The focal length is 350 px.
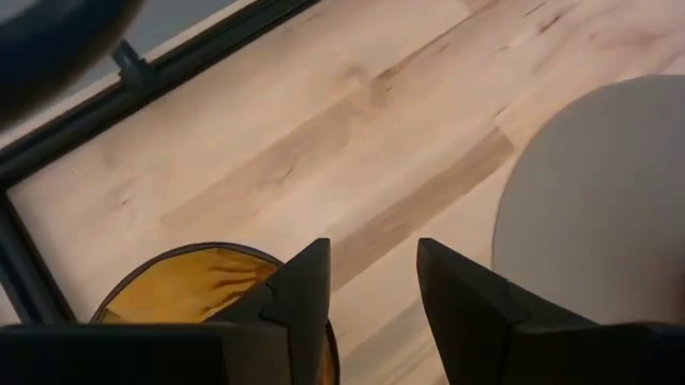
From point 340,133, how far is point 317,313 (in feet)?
0.767

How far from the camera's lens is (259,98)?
0.305m

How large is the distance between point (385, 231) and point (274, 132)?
0.127m

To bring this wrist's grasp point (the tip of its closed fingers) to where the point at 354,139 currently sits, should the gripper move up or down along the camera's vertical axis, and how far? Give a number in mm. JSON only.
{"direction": "up", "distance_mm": 68}

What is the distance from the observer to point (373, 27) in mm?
323

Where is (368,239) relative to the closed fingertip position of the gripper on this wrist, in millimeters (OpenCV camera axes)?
(9, 16, 173)

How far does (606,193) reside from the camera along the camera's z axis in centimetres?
29.6

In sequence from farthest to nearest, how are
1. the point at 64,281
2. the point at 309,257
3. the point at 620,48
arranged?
the point at 620,48 → the point at 64,281 → the point at 309,257

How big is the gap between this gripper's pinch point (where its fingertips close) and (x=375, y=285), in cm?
17.4

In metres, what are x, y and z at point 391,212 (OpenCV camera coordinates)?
(0.038, 0.013, 0.288)

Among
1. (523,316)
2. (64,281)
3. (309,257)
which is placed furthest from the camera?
(64,281)

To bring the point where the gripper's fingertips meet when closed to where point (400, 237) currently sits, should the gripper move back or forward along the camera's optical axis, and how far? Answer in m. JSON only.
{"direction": "forward", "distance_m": 0.174}

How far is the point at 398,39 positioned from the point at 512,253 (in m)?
0.216

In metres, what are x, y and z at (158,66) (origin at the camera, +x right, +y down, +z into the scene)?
(-0.158, -0.110, 0.293)

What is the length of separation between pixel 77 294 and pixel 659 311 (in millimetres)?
462

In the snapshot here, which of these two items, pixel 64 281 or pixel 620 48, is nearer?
pixel 64 281

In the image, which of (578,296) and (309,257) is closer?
(309,257)

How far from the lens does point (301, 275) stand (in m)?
0.078

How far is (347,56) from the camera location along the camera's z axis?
31.6 centimetres

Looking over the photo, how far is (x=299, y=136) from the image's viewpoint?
0.980 feet

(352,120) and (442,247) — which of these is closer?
(442,247)

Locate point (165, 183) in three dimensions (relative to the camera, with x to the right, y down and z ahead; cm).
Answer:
(-14.9, -1.0, 28.7)

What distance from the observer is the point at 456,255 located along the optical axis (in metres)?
0.093

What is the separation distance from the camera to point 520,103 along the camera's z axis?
0.312 metres

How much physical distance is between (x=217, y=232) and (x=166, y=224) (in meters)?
0.043

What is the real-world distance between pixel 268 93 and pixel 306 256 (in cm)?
24.7

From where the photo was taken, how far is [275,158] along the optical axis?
0.294 m
